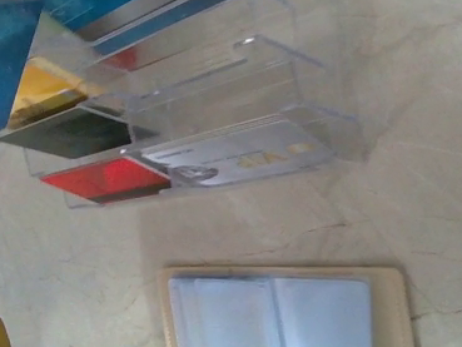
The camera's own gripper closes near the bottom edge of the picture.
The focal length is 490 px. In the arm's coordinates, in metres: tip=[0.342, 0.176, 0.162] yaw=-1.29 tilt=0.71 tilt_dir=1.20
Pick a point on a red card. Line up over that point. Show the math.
Red card: pixel (107, 179)
Going straight down, the gripper lands at: (443, 217)
Error right in the image ≈ -0.183 m
Error up in the image ≈ 0.011 m
Image right, in the arm's axes = (cos(yaw), sin(yaw)) = (cos(-1.29), sin(-1.29)) = (0.277, -0.961)
Image up, in the arm's axes = (-sin(yaw), cos(yaw)) = (0.961, 0.277)
Move = error right × image right + error up × image up = -0.183 × (0.277, -0.961) + 0.011 × (0.961, 0.277) = (-0.040, 0.179) m
Target = tip + move = (0.342, 0.176) + (-0.040, 0.179) = (0.302, 0.355) m
Distance to move = √((-0.040)² + 0.179²) = 0.183 m
Already lined up (within 0.02 m)? 0.183 ≥ 0.02, so no
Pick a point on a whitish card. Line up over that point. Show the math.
Whitish card: pixel (238, 154)
Going straight down, the gripper lands at: (443, 217)
Error right in the image ≈ -0.087 m
Error up in the image ≈ 0.028 m
Image right, in the arm's axes = (cos(yaw), sin(yaw)) = (cos(-1.29), sin(-1.29)) = (0.277, -0.961)
Image up, in the arm's axes = (-sin(yaw), cos(yaw)) = (0.961, 0.277)
Move = error right × image right + error up × image up = -0.087 × (0.277, -0.961) + 0.028 × (0.961, 0.277) = (0.003, 0.091) m
Target = tip + move = (0.342, 0.176) + (0.003, 0.091) = (0.345, 0.267) m
Distance to move = √(0.003² + 0.091²) = 0.091 m
Already lined up (within 0.02 m)? 0.091 ≥ 0.02, so no
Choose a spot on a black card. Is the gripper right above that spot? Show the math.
Black card: pixel (60, 132)
Going straight down, the gripper lands at: (443, 217)
Error right in the image ≈ -0.185 m
Error up in the image ≈ 0.040 m
Image right, in the arm's axes = (cos(yaw), sin(yaw)) = (cos(-1.29), sin(-1.29)) = (0.277, -0.961)
Image up, in the arm's axes = (-sin(yaw), cos(yaw)) = (0.961, 0.277)
Move = error right × image right + error up × image up = -0.185 × (0.277, -0.961) + 0.040 × (0.961, 0.277) = (-0.013, 0.189) m
Target = tip + move = (0.342, 0.176) + (-0.013, 0.189) = (0.329, 0.365) m
Distance to move = √((-0.013)² + 0.189²) = 0.189 m
Lined up (within 0.02 m)? 0.189 ≥ 0.02, so no
